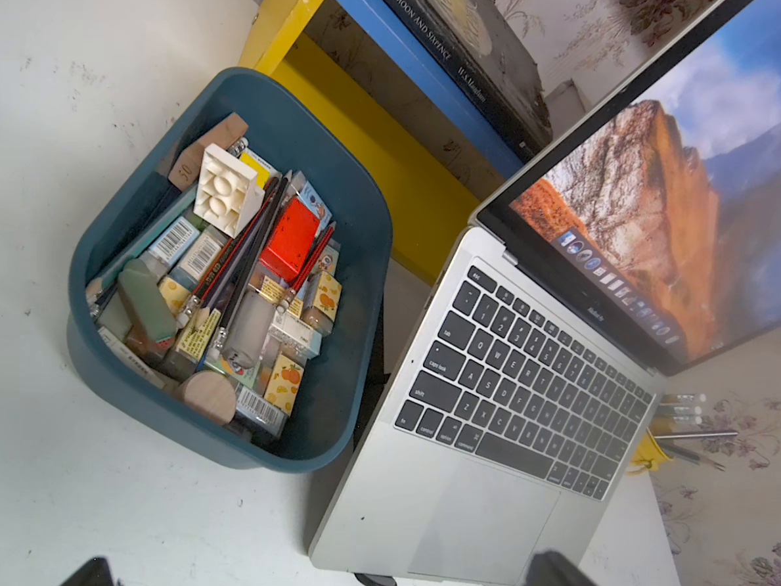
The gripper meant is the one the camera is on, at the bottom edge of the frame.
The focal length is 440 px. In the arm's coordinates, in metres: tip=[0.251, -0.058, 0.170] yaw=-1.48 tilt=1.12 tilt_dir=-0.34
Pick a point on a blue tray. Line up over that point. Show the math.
Blue tray: at (303, 134)
Where the gripper would land: (98, 577)
Gap right in the image ≈ 0.072 m
Gap up in the image ≈ 0.284 m
Image right, in the arm's axes = (cos(yaw), sin(yaw)) = (cos(-1.48), sin(-1.48)) = (0.091, -0.996)
Image up, in the arm's axes = (-sin(yaw), cos(yaw)) = (0.996, 0.091)
Move = gap right * image right + gap up * image up = 0.072 * (0.091, -0.996) + 0.284 * (0.996, 0.091) = (0.289, -0.046) m
Target = tip + move = (0.251, -0.058) + (0.289, -0.046) = (0.540, -0.104) m
Length of the move = sqrt(0.289^2 + (-0.046)^2) = 0.293 m
Already lined up (within 0.02 m)? 0.293 >= 0.02, so no
